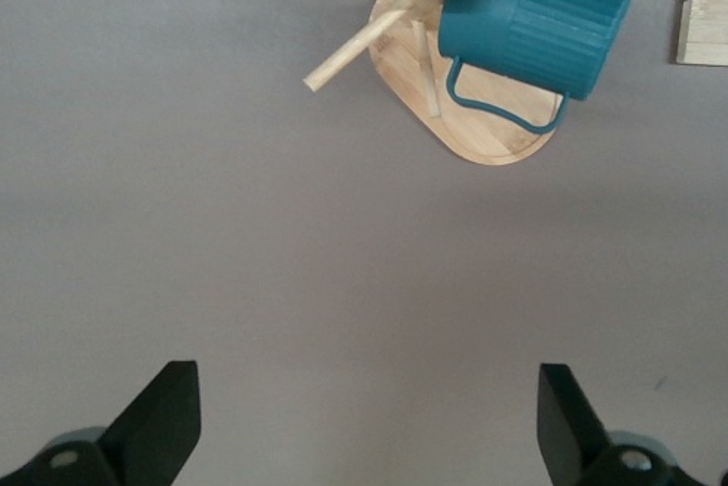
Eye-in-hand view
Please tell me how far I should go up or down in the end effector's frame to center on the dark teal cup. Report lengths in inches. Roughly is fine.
5 up
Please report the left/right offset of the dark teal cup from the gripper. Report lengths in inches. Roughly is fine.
3 right
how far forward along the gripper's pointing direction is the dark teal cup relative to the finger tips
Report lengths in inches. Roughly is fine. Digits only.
6
